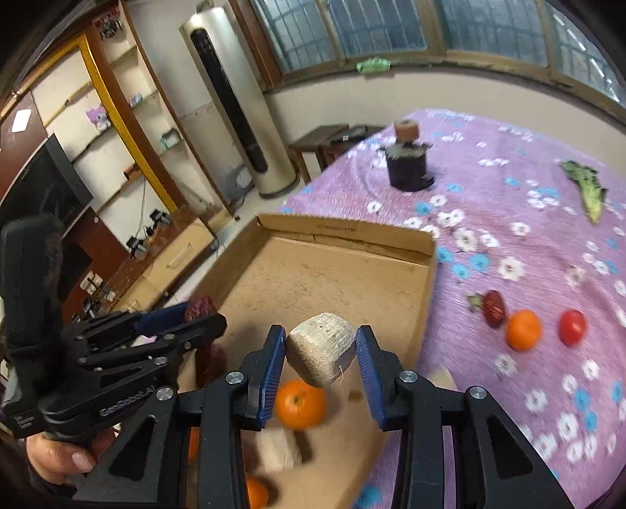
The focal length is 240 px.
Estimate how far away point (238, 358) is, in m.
0.20
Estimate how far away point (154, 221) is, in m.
1.53
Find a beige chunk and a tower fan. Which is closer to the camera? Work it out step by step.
Beige chunk: pixel (322, 345), depth ≈ 11.0 cm
Tower fan: pixel (235, 107), depth ≈ 133.9 cm
Depths: 11.0 < 133.9
Answer: beige chunk
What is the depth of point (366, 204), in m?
0.29
